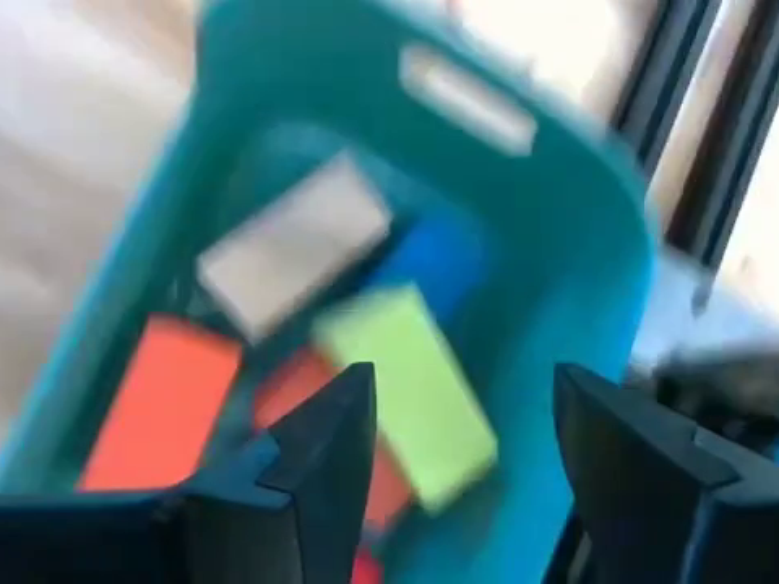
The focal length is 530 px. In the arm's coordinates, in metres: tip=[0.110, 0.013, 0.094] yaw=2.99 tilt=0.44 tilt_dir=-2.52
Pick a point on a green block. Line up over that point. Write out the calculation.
Green block: pixel (383, 331)
Where the gripper would land: (382, 336)
Gap right in the picture ≈ 0.000 m
Gap up in the picture ≈ 0.001 m
Picture right, in the arm's axes = (cos(yaw), sin(yaw)) = (cos(2.99), sin(2.99)) = (-0.989, 0.151)
Picture up, in the arm's axes = (-sin(yaw), cos(yaw)) = (-0.151, -0.989)
Move = gap right · picture right + gap up · picture up = 0.000 · (-0.989, 0.151) + 0.001 · (-0.151, -0.989) = (0.000, -0.001) m
New position = tip + move = (0.110, 0.013) + (0.000, -0.001) = (0.110, 0.012) m
Length of the move = √(0.000² + (-0.001)²) = 0.001 m
Already lined up (within 0.02 m)? 0.001 < 0.02, so yes
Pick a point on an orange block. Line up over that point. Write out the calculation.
Orange block: pixel (185, 362)
Where the gripper would land: (382, 336)
Gap right in the picture ≈ -0.062 m
Gap up in the picture ≈ -0.005 m
Picture right, in the arm's axes = (cos(yaw), sin(yaw)) = (cos(2.99), sin(2.99)) = (-0.989, 0.151)
Picture up, in the arm's axes = (-sin(yaw), cos(yaw)) = (-0.151, -0.989)
Move = gap right · picture right + gap up · picture up = -0.062 · (-0.989, 0.151) + (-0.005) · (-0.151, -0.989) = (0.062, -0.004) m
New position = tip + move = (0.110, 0.013) + (0.062, -0.004) = (0.172, 0.009) m
Length of the move = √(0.062² + (-0.004)²) = 0.062 m
Already lined up (within 0.02 m)? 0.062 ≥ 0.02, so no
